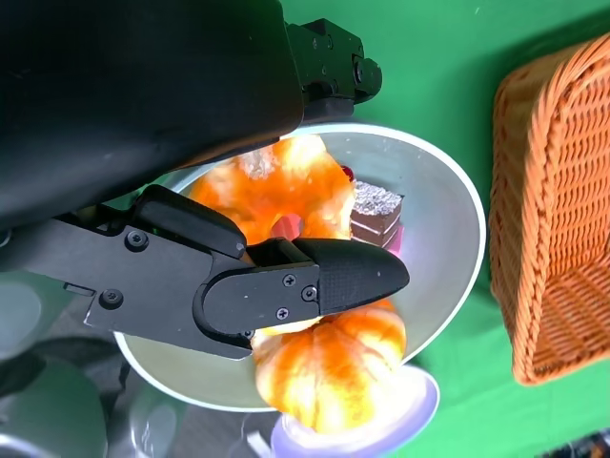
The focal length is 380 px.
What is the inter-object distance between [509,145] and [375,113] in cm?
9.6

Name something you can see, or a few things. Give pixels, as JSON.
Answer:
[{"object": "bowl", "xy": [457, 191]}]

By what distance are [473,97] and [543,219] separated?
101 millimetres

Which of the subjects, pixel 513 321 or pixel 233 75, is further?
pixel 513 321

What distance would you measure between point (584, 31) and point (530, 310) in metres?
0.199

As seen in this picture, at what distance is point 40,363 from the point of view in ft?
1.057

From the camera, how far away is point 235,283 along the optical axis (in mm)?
112

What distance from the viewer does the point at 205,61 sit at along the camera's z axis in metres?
0.077

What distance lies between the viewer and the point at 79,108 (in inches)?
2.43

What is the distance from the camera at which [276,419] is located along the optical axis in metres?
0.420

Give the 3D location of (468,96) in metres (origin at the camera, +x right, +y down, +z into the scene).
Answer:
(0.112, -0.095, 0.265)

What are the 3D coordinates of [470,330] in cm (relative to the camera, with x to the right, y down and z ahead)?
(17.9, 11.3, 41.9)

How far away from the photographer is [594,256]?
0.378 m

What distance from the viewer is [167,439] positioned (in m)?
0.416

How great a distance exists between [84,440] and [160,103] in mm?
400

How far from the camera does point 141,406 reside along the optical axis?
14.99 inches

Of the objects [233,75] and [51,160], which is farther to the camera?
[233,75]

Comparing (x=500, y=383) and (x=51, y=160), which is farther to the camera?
(x=500, y=383)
